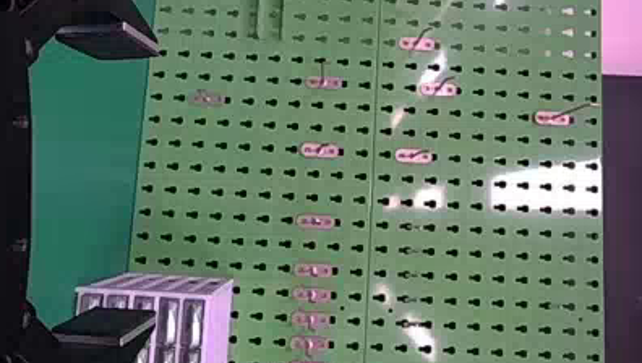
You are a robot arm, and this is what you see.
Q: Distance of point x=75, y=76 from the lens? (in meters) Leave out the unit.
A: 0.55
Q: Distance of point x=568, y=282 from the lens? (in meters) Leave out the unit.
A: 0.74
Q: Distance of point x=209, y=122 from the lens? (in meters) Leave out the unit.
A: 0.75
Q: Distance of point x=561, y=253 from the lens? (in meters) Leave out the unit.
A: 0.73
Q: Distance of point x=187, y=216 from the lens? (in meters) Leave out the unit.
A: 0.73
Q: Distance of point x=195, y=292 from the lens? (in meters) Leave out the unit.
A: 0.60
